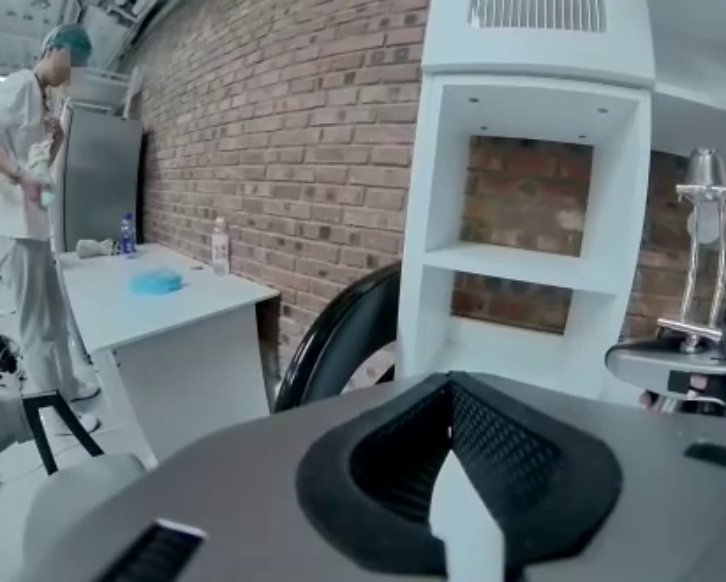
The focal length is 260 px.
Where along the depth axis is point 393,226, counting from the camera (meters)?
0.675

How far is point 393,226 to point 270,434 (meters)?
0.641

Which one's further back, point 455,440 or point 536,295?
point 536,295

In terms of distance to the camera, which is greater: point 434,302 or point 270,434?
point 434,302

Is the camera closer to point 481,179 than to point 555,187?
No

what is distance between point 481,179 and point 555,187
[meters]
0.172

